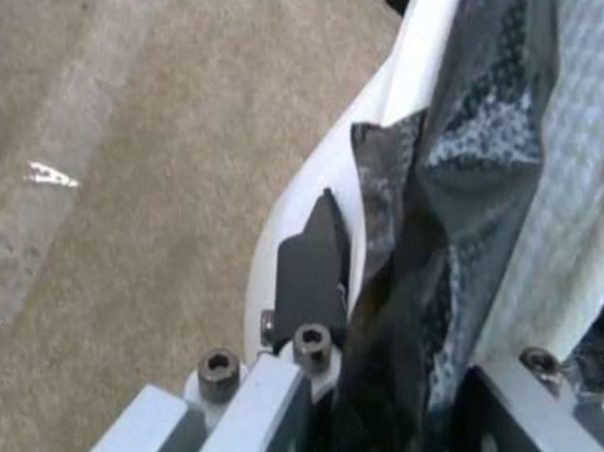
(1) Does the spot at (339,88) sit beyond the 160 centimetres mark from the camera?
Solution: No
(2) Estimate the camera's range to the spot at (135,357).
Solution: 44.9 centimetres
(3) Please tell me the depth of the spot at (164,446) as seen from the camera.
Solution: 7.4 centimetres
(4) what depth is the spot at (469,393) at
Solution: 8.9 centimetres
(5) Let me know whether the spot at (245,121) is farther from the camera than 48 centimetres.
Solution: Yes
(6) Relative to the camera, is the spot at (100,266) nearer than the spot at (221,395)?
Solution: No
